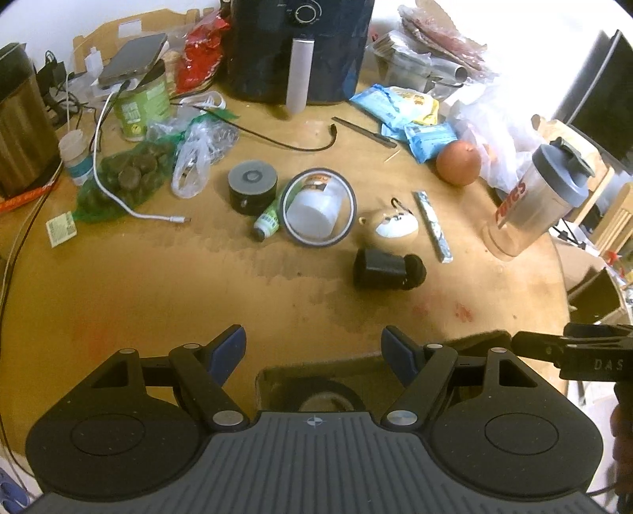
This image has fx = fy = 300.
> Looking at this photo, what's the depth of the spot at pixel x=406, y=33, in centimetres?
41.9cm
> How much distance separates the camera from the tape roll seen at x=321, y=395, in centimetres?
23.9cm
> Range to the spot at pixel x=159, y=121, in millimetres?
374mm
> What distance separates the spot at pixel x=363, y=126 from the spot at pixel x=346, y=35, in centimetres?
17.6cm
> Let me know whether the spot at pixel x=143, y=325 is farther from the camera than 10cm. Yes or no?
yes
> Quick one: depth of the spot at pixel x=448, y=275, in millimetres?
351mm
